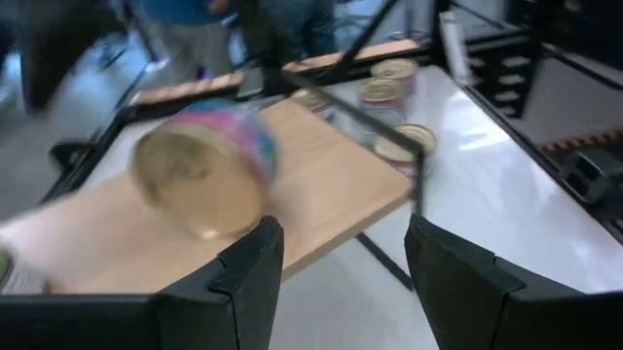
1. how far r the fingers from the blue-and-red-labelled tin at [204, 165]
The fingertips are 11.5 centimetres from the blue-and-red-labelled tin at [204, 165].
